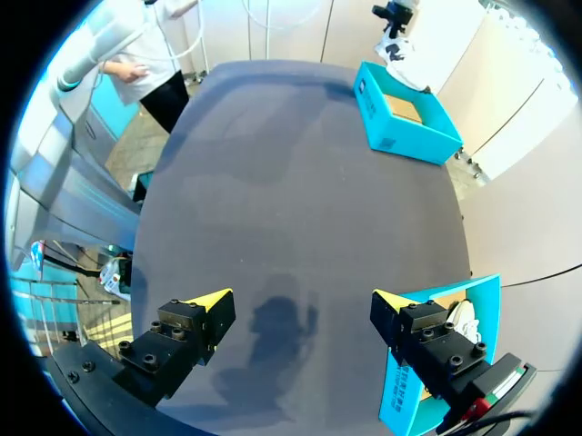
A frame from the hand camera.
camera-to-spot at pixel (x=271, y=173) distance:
45.5 cm.
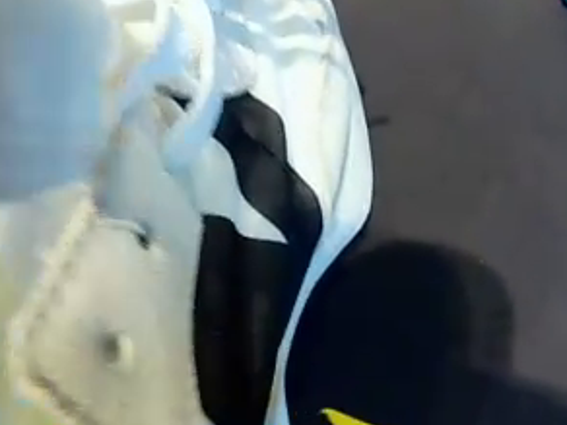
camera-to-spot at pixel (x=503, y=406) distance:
12.4 cm.
